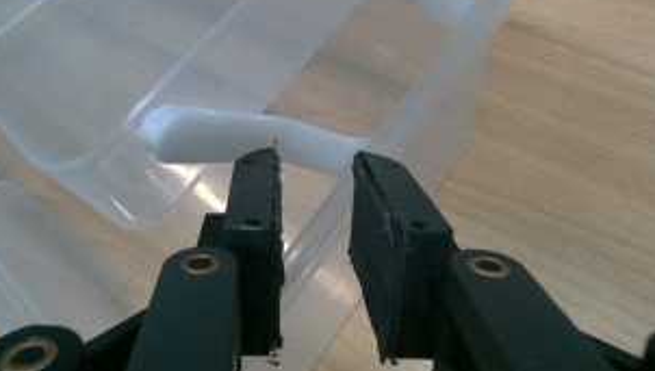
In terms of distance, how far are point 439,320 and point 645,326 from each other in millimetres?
145

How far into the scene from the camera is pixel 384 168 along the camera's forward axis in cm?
9.8

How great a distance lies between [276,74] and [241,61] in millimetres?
25

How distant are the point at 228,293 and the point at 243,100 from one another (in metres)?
0.205

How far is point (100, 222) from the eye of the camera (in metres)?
0.238

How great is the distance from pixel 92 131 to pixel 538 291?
259 millimetres

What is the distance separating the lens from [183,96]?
0.264 meters

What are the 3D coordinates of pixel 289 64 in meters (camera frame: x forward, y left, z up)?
(0.268, 0.022, 0.070)

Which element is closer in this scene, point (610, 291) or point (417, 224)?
point (417, 224)

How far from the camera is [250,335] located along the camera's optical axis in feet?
0.261

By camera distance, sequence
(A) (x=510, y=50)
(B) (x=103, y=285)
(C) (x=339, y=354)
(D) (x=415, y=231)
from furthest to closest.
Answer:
(A) (x=510, y=50)
(B) (x=103, y=285)
(C) (x=339, y=354)
(D) (x=415, y=231)

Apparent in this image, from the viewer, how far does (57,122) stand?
0.876 feet

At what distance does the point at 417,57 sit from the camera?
0.262 metres

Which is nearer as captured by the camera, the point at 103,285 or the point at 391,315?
the point at 391,315

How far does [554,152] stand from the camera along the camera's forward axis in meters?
0.224

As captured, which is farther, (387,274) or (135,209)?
(135,209)

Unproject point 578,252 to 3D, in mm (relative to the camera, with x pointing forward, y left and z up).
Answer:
(200, -99, -26)

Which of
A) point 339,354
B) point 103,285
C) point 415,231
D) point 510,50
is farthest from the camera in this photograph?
point 510,50

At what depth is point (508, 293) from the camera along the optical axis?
2.67 inches

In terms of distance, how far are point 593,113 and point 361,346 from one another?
0.497 ft

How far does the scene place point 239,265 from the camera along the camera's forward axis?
76 millimetres

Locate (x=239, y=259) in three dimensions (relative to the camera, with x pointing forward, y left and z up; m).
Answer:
(0.076, 0.014, -0.012)

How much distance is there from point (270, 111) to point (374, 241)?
17.8 centimetres
